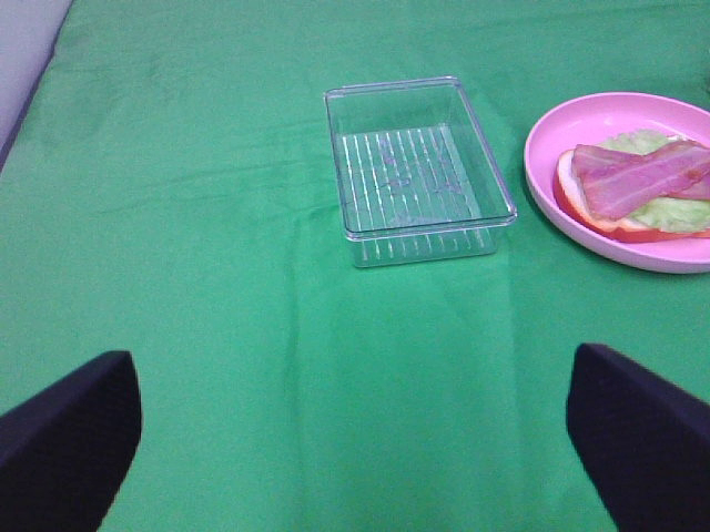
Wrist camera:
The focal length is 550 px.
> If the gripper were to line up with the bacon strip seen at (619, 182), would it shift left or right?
right
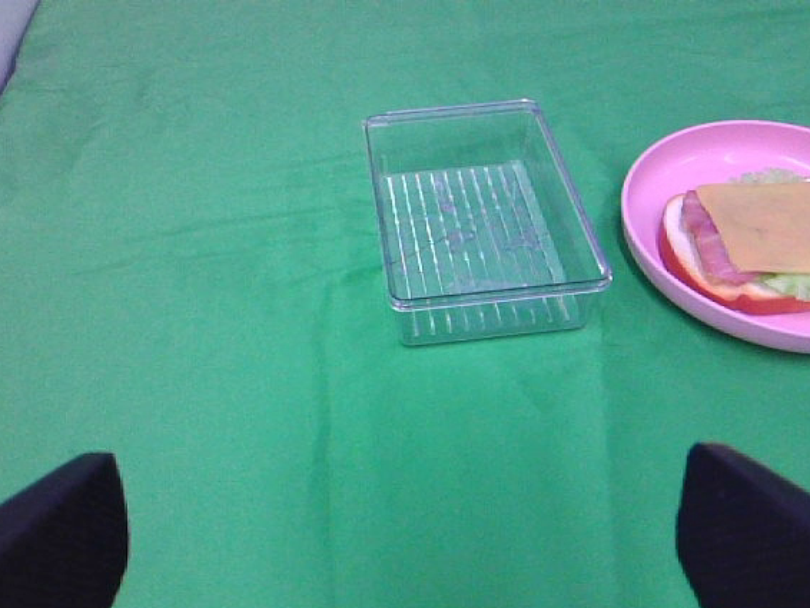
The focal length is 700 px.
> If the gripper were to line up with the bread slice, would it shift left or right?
right
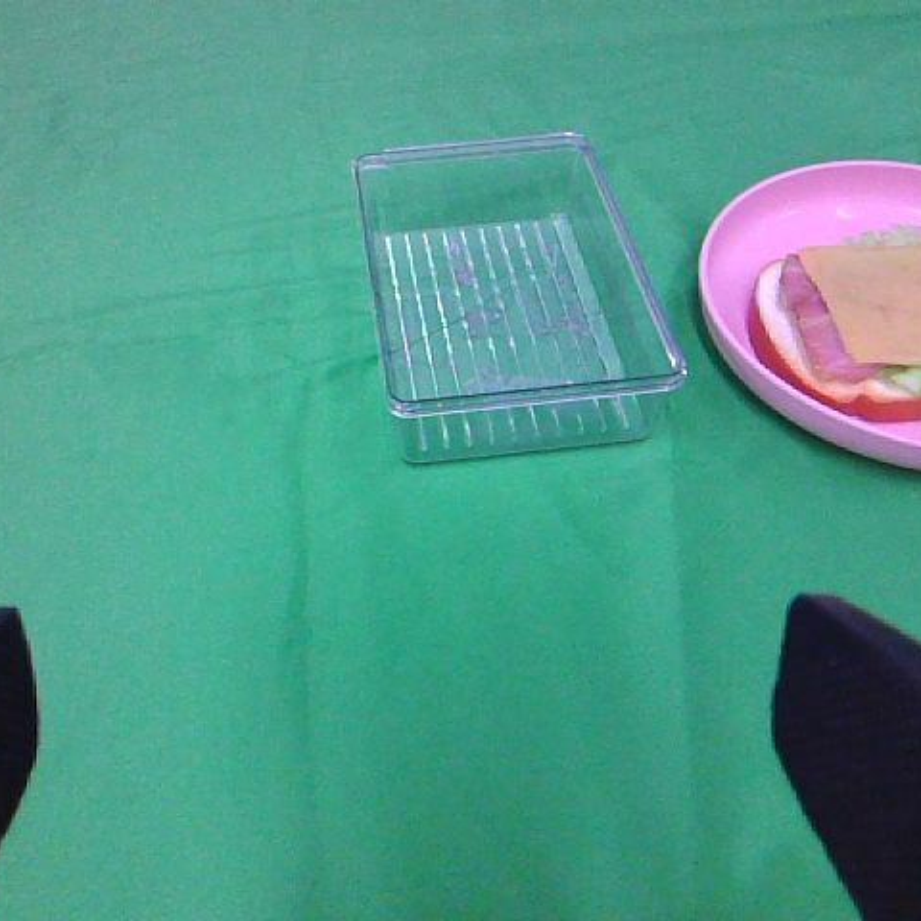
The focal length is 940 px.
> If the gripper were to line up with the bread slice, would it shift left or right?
right
